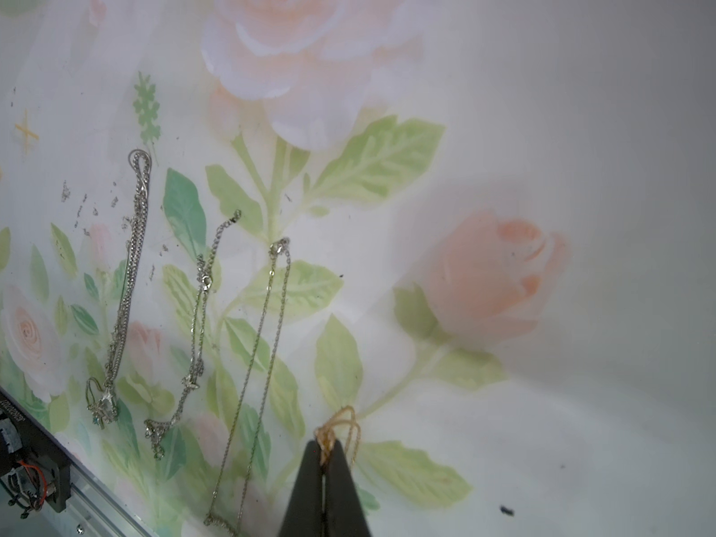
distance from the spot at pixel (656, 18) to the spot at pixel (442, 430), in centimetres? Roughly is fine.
15 cm
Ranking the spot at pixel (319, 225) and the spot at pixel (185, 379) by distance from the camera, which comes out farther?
the spot at pixel (185, 379)
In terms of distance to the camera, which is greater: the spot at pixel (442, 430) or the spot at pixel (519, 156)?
the spot at pixel (442, 430)
